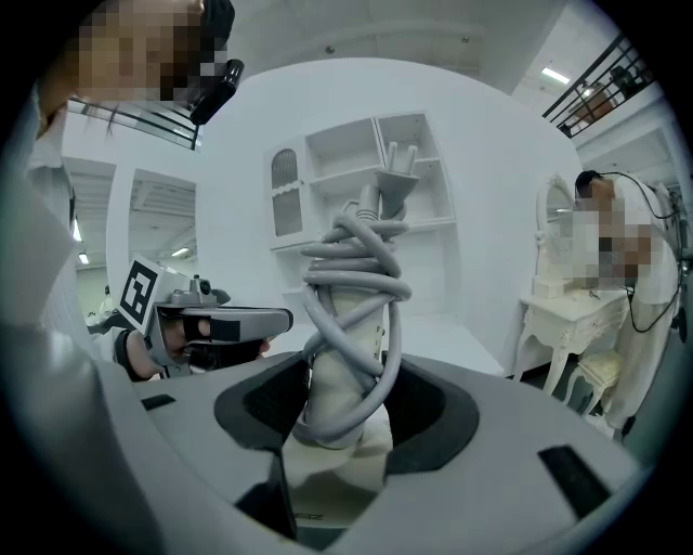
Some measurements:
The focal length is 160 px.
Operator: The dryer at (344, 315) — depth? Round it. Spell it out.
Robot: nine centimetres
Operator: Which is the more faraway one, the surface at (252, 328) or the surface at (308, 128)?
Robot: the surface at (308, 128)
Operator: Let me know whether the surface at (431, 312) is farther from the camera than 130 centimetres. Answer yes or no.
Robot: no
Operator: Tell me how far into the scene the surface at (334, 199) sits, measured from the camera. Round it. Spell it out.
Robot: one hundred three centimetres
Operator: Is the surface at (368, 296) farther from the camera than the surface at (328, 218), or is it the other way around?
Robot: the surface at (328, 218)
